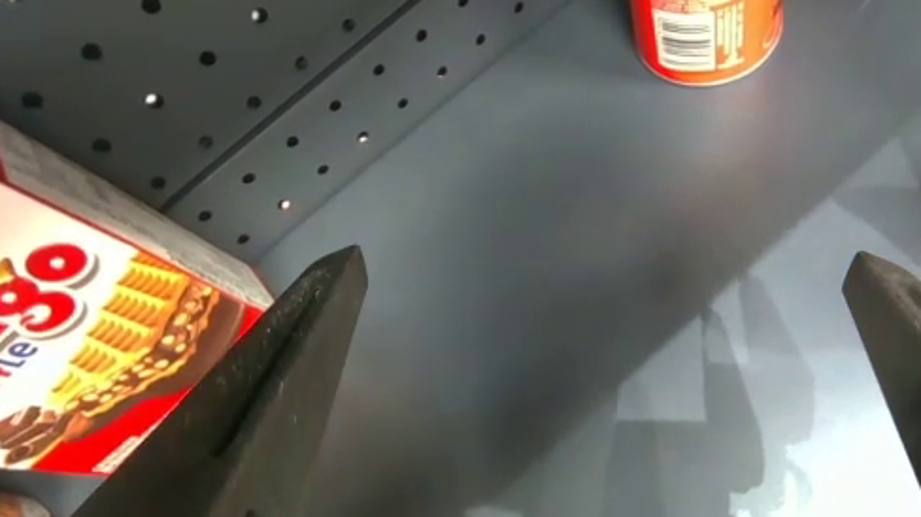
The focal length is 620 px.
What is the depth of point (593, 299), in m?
0.254
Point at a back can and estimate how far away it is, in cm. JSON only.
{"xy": [704, 12], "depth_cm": 23.8}
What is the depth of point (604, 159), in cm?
27.6
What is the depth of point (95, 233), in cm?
18.7
